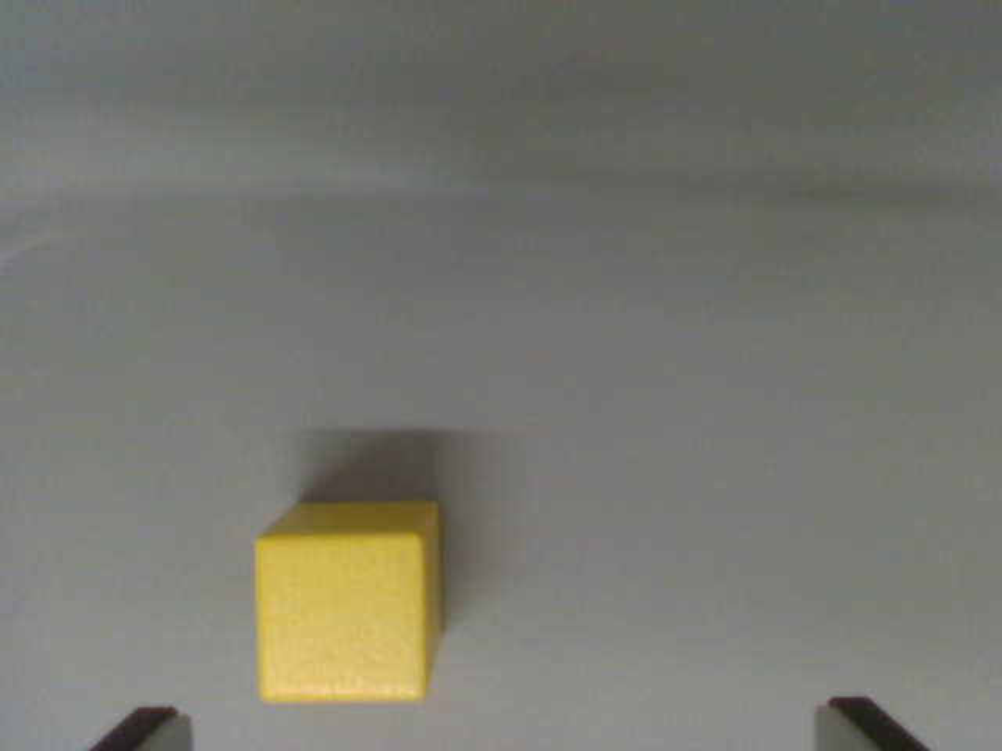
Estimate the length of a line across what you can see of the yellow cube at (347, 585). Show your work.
Actual size ≈ 5.7 cm
Edges: (346, 502), (350, 699)
Size in the image = √((350 - 346)² + (699 - 502)²) = 197 px
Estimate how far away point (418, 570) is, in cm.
24.6
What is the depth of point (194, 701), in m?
0.293
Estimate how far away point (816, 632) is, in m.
0.289
